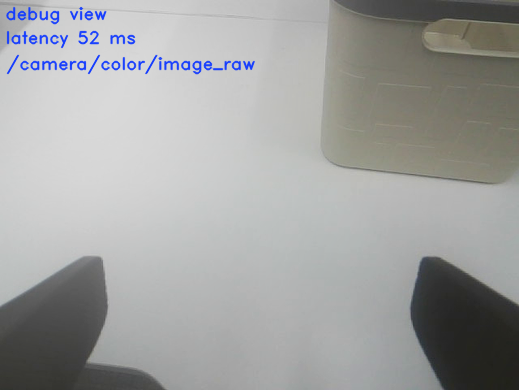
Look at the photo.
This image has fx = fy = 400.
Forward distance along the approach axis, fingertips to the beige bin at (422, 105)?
approx. 27.1 cm
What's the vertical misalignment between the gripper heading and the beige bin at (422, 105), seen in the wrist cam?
0.3 cm up
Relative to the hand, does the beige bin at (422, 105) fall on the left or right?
right
